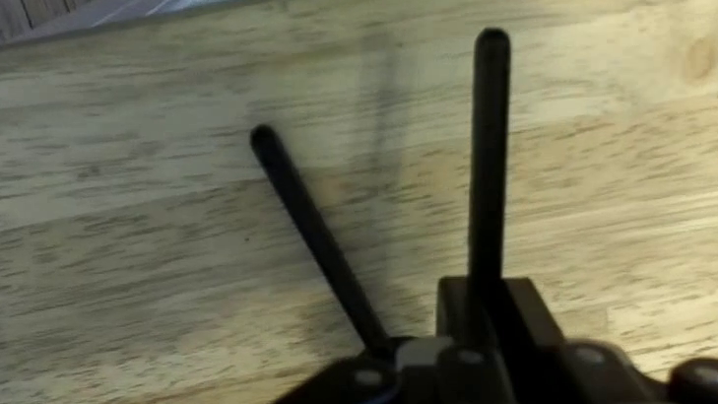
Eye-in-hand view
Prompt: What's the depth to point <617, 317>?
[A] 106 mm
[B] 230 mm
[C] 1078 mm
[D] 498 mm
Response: B

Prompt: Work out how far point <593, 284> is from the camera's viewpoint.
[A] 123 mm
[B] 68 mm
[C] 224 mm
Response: C

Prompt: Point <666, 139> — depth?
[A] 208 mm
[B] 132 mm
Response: A

